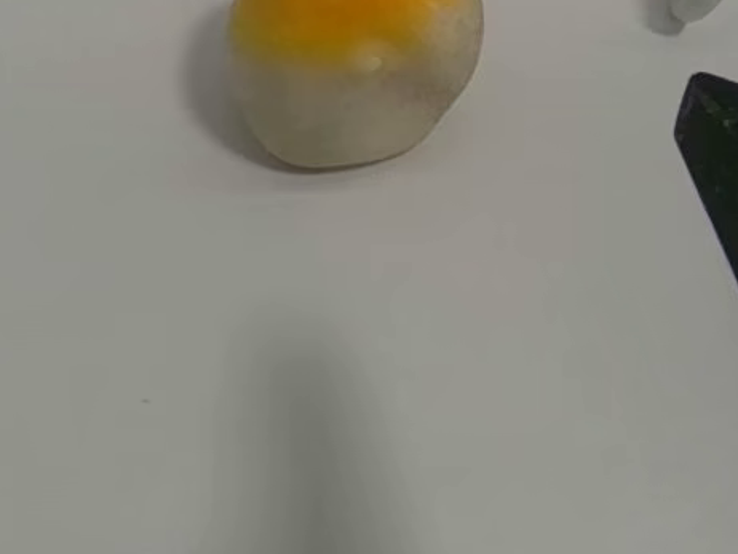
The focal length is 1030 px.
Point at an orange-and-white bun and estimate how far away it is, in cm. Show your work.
Location: (355, 34)
Opposite edges: (227, 36), (481, 36)
Size in the image = 481 - 227 = 254 px
Actual size ≈ 5.5 cm
Distance = focal length * actual size / size in the image = 1030 * 5.5 / 254 = 22.3 cm
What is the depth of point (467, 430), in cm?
18.9
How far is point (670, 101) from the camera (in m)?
0.248
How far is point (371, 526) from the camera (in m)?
0.176
